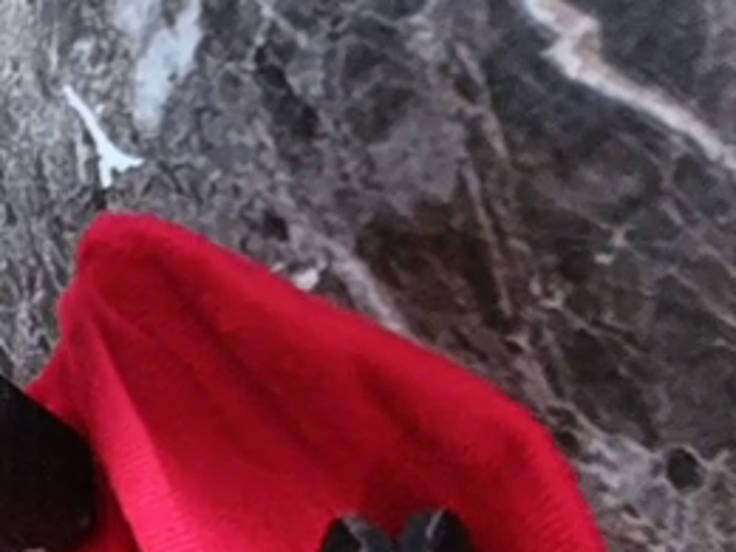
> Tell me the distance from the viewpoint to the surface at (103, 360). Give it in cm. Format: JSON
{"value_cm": 10.6}
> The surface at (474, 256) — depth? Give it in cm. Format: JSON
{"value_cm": 8.6}
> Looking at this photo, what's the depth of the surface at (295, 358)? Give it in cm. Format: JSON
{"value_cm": 9.3}
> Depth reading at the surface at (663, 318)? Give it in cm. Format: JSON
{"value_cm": 7.6}
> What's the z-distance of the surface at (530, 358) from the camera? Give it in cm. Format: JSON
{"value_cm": 8.4}
